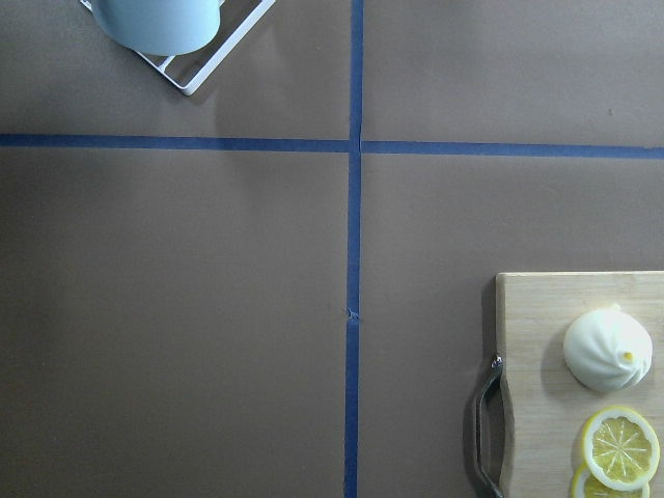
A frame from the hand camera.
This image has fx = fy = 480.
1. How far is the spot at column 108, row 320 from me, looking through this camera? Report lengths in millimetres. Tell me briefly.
Estimated at 369 mm.
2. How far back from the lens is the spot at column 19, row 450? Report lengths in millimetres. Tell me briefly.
About 362 mm from the camera.
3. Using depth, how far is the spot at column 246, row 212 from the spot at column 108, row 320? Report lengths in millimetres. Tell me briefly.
roughly 134 mm
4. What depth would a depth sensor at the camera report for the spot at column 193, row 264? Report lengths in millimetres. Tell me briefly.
The spot at column 193, row 264 sits about 373 mm away.
